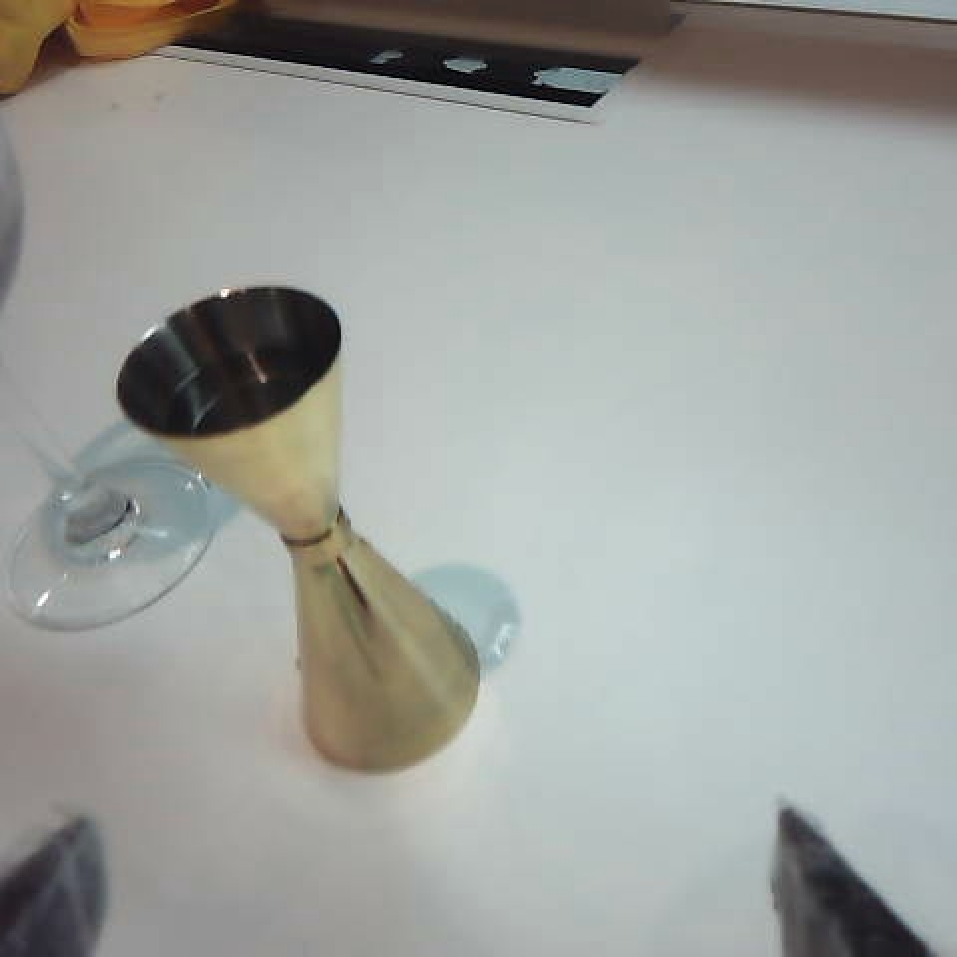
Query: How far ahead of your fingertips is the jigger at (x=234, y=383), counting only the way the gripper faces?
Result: 10.1 cm
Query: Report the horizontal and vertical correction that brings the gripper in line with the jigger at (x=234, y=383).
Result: left 5.1 cm, up 0.3 cm
